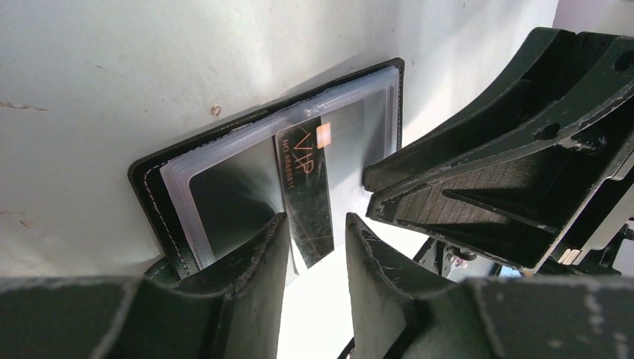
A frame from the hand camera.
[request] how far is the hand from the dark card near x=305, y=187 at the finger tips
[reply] Distance from the claw tips to the dark card near x=305, y=187 is estimated at 2.0 cm.
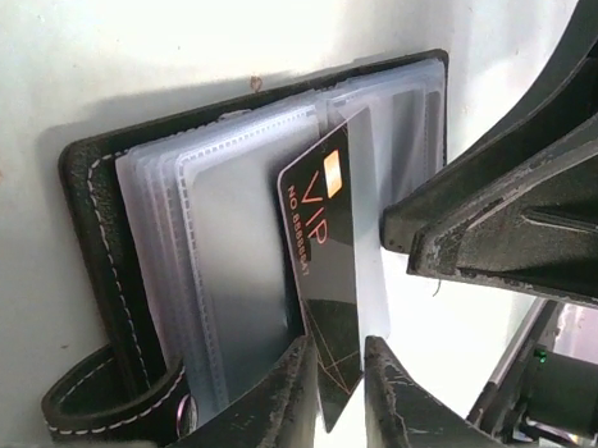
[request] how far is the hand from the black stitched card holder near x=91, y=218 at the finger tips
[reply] Distance from the claw tips to the black stitched card holder near x=91, y=218 is estimated at 7.3 cm.
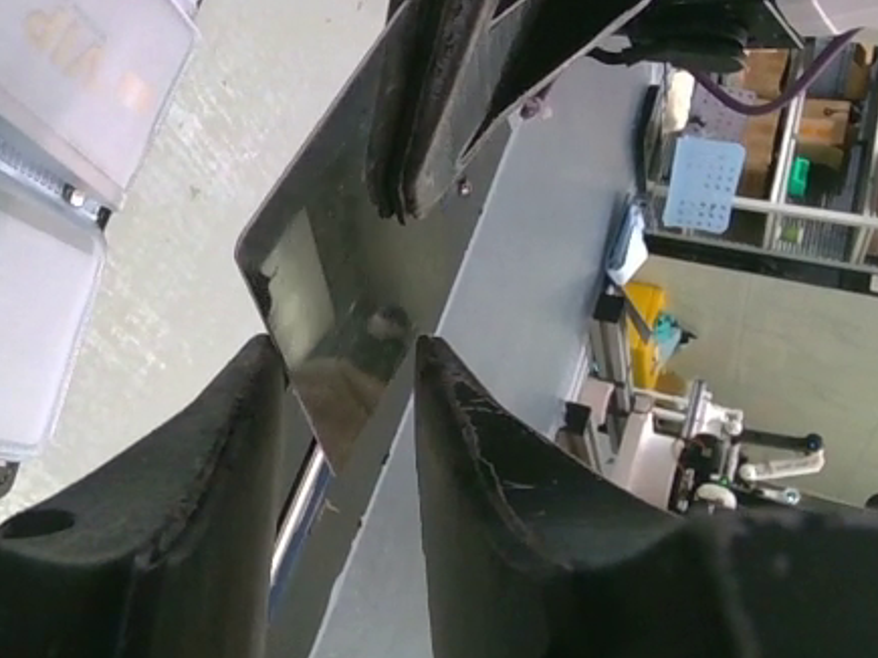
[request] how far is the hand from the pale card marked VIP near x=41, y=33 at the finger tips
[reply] Distance from the claw tips to the pale card marked VIP near x=41, y=33 is estimated at 10.6 cm.
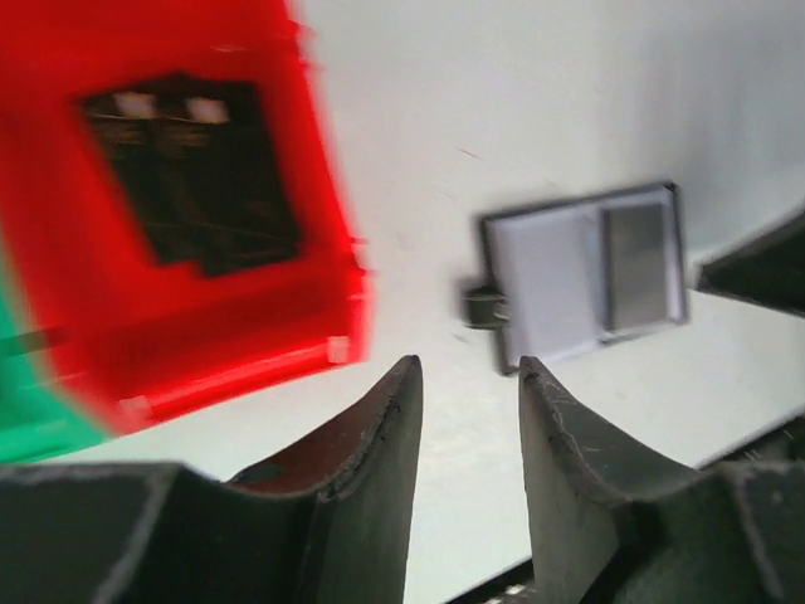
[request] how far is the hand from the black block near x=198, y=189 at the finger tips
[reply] Distance from the claw tips to the black block near x=198, y=189 is estimated at 19.5 cm.
